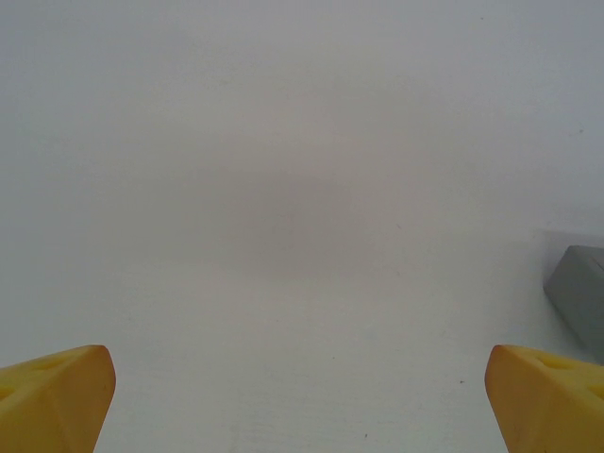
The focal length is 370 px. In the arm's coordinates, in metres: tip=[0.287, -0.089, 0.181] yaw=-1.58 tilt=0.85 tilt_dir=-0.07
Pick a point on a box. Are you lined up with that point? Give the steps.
Box: at (580, 288)
Where the gripper would land if it went straight down: (287, 371)
Error right in the image ≈ 0.189 m
Error up in the image ≈ 0.050 m
Image right, in the arm's axes = (cos(yaw), sin(yaw)) = (cos(-1.58), sin(-1.58)) = (-0.009, -1.000)
Image up, in the arm's axes = (-sin(yaw), cos(yaw)) = (1.000, -0.009)
Move = error right × image right + error up × image up = 0.189 × (-0.009, -1.000) + 0.050 × (1.000, -0.009) = (0.048, -0.189) m
New position = tip + move = (0.287, -0.089) + (0.048, -0.189) = (0.335, -0.278) m
Distance to move = √(0.048² + (-0.189)²) = 0.195 m
Lined up (within 0.02 m)? 0.195 ≥ 0.02, so no
